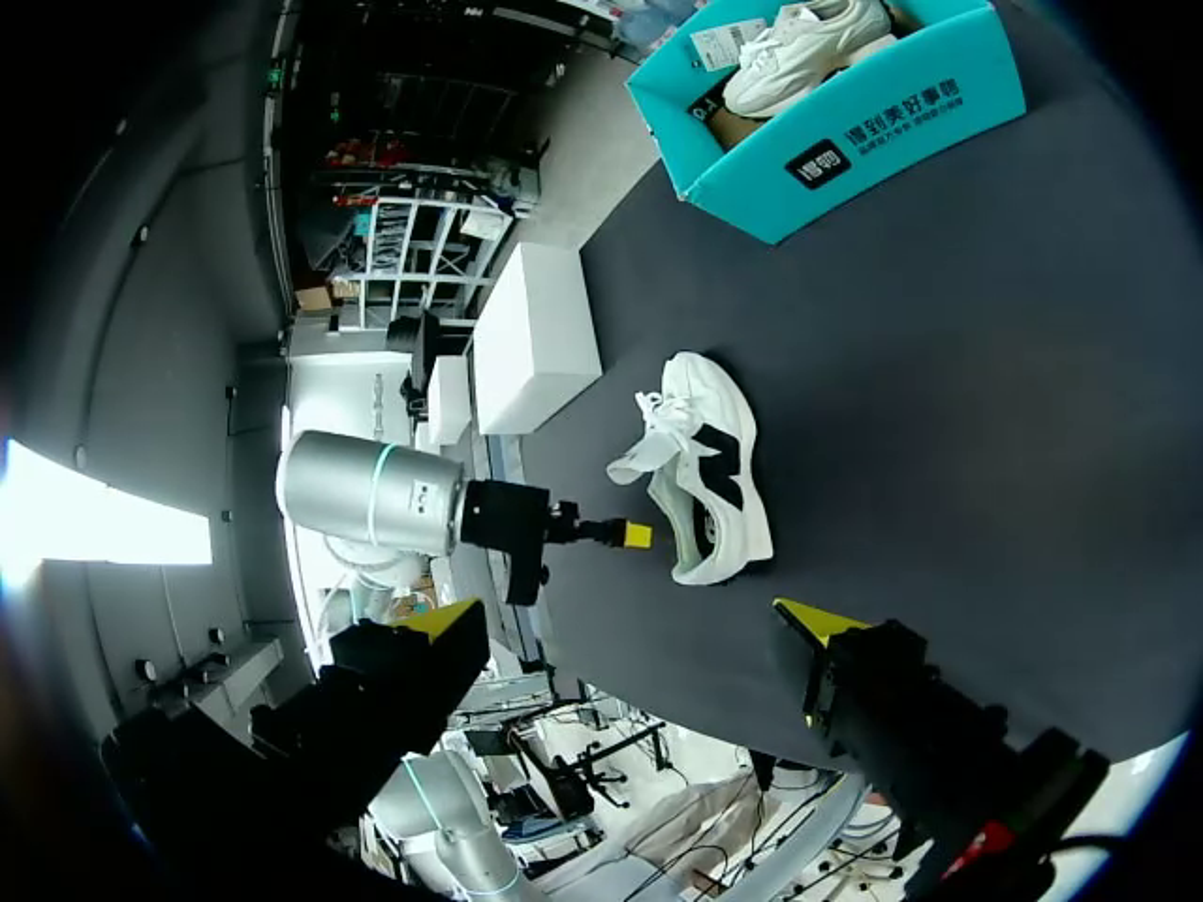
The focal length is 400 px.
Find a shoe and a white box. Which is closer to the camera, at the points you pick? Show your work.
Shoe: pixel (702, 423), depth ≈ 45.6 cm
White box: pixel (534, 339), depth ≈ 65.1 cm
Compare the depths: 45.6 < 65.1
Answer: shoe
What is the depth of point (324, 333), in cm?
372.4
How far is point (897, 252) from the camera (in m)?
0.287
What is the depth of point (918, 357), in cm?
29.3
